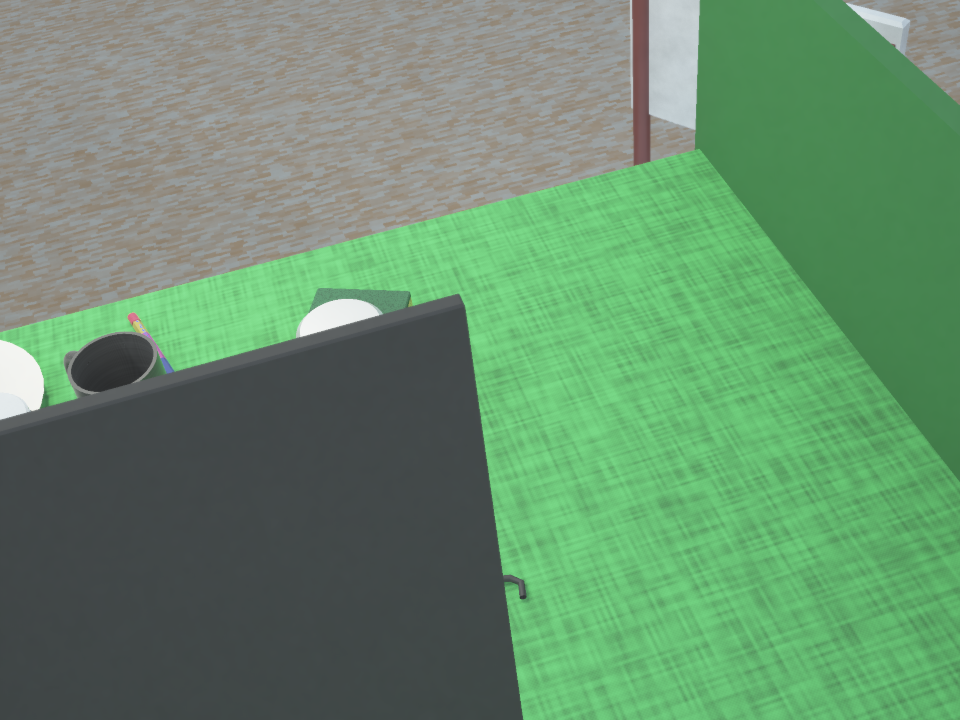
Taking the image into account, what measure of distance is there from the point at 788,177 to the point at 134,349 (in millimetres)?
599

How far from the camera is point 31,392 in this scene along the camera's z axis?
110.2cm

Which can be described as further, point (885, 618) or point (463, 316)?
point (885, 618)

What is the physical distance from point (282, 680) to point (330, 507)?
4.67 inches

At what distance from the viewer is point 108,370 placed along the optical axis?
1.045 meters

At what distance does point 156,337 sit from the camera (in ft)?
3.819

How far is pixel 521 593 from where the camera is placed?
91.1 centimetres

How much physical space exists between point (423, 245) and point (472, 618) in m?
0.685

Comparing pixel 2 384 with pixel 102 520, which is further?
pixel 2 384

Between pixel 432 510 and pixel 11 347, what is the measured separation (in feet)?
2.475

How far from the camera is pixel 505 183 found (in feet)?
9.270

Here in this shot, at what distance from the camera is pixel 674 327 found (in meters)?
1.106

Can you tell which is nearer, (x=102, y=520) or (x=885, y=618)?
(x=102, y=520)

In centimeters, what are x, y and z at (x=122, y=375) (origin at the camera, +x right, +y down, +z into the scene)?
(-31.0, 1.3, 105.5)

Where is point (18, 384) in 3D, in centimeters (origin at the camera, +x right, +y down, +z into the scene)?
(-42.5, 2.3, 111.8)

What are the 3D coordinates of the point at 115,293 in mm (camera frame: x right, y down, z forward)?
(-803, -146, 2675)

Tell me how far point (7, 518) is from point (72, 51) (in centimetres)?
331.1

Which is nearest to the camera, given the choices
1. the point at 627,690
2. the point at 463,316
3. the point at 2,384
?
the point at 463,316

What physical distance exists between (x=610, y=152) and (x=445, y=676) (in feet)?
7.792

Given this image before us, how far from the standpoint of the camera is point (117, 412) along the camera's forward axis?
434 millimetres

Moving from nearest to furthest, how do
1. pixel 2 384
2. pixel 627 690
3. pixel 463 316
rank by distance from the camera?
pixel 463 316 → pixel 627 690 → pixel 2 384

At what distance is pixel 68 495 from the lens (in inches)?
17.87

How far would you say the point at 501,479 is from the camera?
99.8 cm
